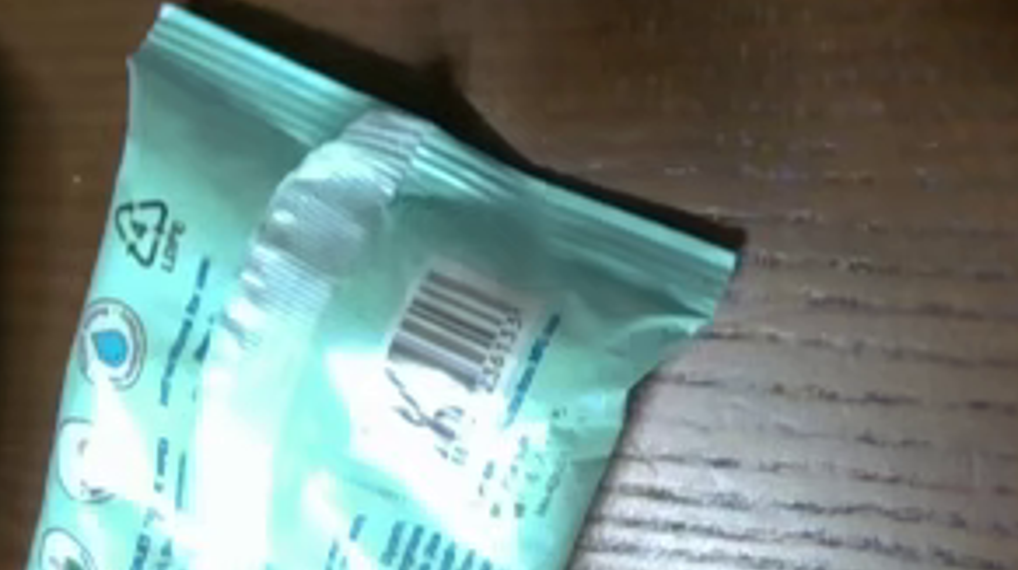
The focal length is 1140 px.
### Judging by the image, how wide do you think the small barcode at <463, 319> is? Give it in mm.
14 mm

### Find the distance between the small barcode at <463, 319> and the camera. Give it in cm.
13.9 cm

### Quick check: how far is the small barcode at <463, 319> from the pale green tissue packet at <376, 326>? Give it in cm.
1.1 cm

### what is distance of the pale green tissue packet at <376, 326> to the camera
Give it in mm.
140 mm

